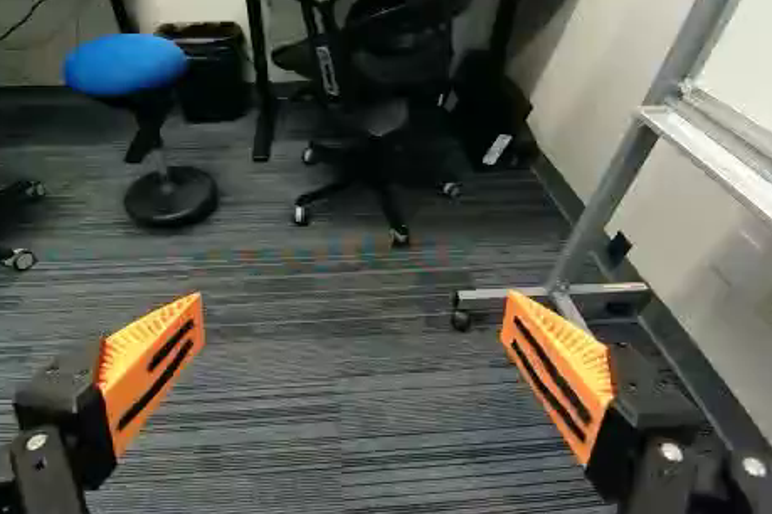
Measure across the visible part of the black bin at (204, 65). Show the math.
True span: about 45.8 cm
Opposite edges: (200, 22), (211, 122)
Span in pixels = sqrt((211 - 200)^2 + (122 - 22)^2) = 101 px
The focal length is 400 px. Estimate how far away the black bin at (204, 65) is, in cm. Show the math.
Distance = focal length * true span / span in pixels = 400 * 45.8 / 101 = 181.4 cm
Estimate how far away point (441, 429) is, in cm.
92.9
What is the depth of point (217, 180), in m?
1.63
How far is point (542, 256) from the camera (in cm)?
134.1
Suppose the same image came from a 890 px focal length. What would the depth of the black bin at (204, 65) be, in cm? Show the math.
Distance = focal length * true span / span in pixels = 890 * 45.8 / 101 = 403.6 cm
